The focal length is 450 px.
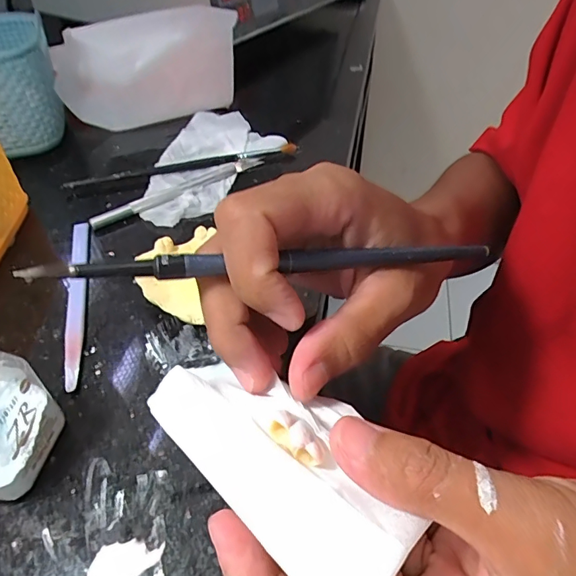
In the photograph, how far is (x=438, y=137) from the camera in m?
0.99

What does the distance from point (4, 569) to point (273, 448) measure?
0.386ft

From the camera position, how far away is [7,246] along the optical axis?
0.29 metres

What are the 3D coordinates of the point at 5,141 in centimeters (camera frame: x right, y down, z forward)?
(-22.3, -11.6, 35.5)

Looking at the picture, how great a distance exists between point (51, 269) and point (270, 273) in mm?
193

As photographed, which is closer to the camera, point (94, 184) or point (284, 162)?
point (94, 184)

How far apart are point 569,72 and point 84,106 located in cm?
37.0

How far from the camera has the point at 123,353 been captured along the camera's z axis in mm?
235

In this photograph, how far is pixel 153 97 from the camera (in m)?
0.42

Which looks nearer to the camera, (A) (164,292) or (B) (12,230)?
(A) (164,292)

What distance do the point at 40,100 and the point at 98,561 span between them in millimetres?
332

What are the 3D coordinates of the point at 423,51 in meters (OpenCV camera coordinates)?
(0.264, -0.463, 0.878)

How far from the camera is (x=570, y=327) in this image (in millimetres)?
249

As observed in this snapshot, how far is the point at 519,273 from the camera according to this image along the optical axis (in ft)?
0.95

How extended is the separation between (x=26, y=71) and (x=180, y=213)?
0.16m

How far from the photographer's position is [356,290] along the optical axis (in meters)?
0.18

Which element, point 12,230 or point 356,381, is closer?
point 12,230

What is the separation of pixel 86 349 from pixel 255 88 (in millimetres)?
529

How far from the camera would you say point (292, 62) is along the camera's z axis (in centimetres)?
70.4

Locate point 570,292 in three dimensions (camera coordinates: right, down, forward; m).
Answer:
(0.158, 0.003, 0.252)

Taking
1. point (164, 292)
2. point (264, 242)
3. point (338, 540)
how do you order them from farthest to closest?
point (164, 292)
point (264, 242)
point (338, 540)

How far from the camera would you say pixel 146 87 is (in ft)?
1.37

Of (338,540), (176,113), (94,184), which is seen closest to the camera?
(338,540)
